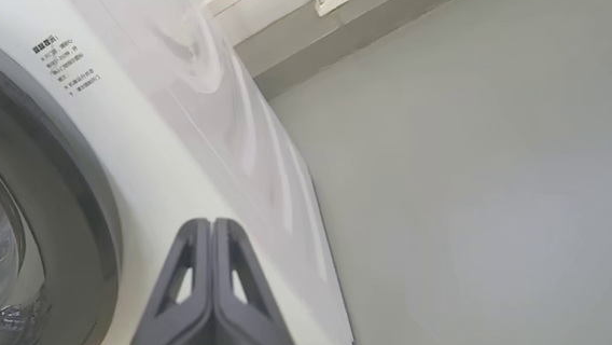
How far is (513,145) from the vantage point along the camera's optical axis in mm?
777

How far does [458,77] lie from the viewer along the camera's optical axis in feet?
3.06

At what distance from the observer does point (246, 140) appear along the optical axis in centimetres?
58.9

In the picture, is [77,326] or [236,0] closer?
[77,326]

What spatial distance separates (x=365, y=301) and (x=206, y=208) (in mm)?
315

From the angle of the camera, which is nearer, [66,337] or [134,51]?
[134,51]

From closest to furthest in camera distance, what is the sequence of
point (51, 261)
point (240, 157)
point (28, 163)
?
point (28, 163)
point (51, 261)
point (240, 157)

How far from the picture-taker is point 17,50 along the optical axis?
13.50 inches

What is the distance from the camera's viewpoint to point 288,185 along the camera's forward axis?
686 millimetres

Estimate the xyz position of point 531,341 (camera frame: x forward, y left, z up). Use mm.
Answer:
(563, -212, -162)

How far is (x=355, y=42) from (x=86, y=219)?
83.9 centimetres

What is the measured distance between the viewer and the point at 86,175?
376mm

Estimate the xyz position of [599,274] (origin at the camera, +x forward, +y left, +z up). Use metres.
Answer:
(0.584, -0.284, -0.100)

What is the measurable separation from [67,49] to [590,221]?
570mm

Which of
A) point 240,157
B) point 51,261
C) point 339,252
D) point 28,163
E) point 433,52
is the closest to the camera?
point 28,163

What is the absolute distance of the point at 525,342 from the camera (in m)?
0.56

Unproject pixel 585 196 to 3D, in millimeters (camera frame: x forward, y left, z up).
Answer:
(664, -309, -26)

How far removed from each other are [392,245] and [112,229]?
42.7cm

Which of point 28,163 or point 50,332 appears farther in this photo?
point 50,332

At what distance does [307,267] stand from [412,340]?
14.1cm

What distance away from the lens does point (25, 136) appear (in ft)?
1.13

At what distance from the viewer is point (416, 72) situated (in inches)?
39.19

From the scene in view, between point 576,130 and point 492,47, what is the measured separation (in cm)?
25.6
